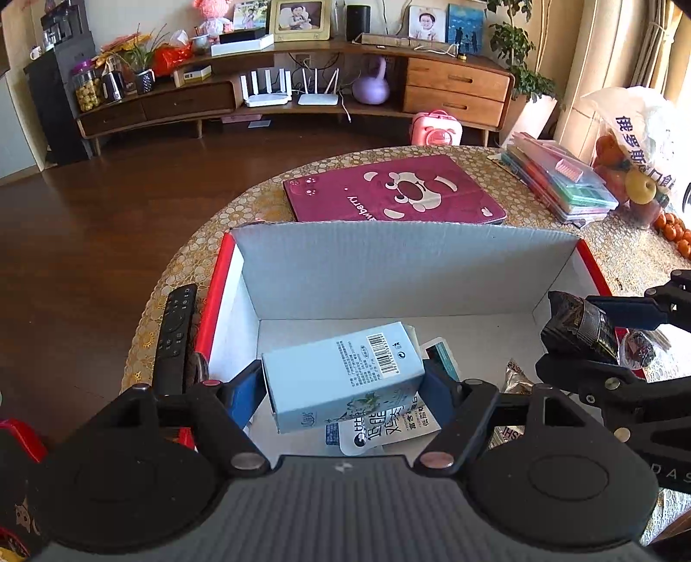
Q: If the robot was trying to centre the black remote, did its aim overshoot to the right?
A: yes
B: no
A: A
Q: One statement says the black remote is right of the image centre; another says it is left. Which should be rejected, the first or the second?
A: the second
B: the first
A: B
